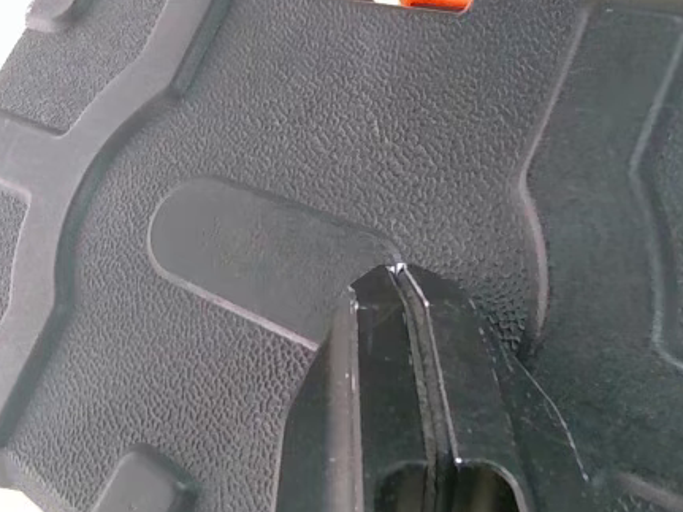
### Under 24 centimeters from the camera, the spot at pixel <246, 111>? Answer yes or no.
yes

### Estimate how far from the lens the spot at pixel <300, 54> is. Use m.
0.138 meters

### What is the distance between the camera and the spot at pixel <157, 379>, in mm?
130 millimeters

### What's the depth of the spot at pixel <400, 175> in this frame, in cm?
11.9 centimeters

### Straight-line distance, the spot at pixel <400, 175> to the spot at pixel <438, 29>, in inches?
1.3 inches

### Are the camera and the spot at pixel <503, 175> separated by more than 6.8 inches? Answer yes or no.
no

